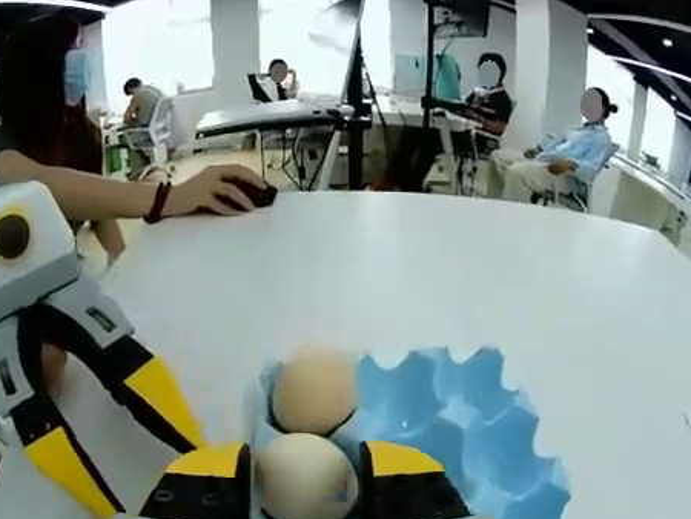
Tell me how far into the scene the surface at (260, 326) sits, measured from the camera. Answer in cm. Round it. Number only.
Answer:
24
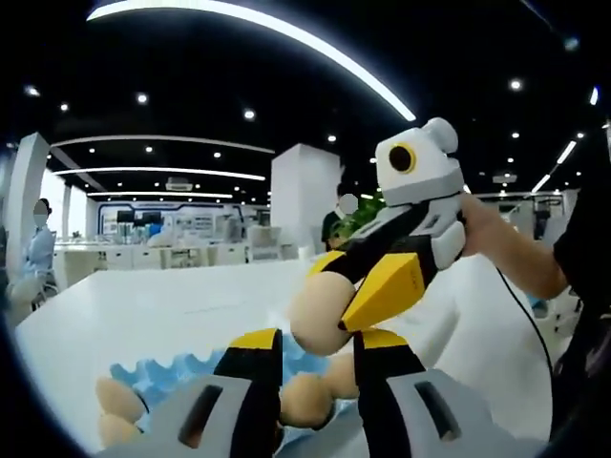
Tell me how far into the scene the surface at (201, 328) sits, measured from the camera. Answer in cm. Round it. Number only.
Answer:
29
